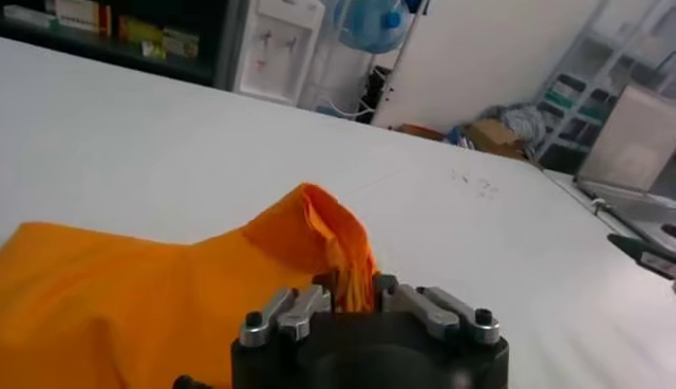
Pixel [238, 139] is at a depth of 47.5 cm.
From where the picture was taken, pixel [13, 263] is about 23.5 cm away.
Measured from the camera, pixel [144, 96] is 47.6 cm away.
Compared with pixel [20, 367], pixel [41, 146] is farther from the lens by 14.3 cm.
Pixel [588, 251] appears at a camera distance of 59.3 cm.
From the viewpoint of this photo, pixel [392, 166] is 58.2 cm away.
